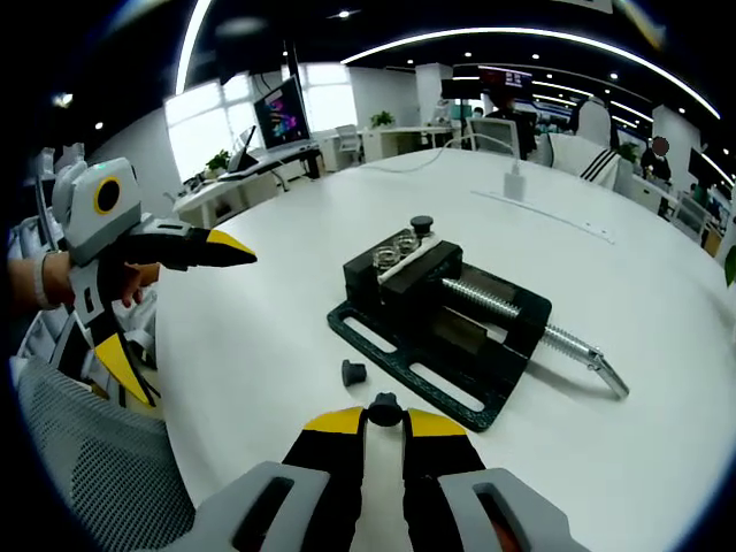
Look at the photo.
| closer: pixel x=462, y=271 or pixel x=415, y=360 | pixel x=415, y=360 |
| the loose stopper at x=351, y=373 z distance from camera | 0.15 metres |
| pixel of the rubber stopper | x=384, y=408 |
